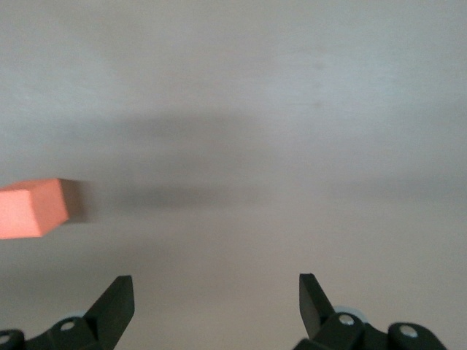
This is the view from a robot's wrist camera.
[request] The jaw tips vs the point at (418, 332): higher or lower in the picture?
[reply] higher
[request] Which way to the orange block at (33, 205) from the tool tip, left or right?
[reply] left
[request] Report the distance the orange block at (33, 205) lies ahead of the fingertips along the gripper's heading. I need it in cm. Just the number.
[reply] 16.5
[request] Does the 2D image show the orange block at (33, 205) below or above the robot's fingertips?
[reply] above
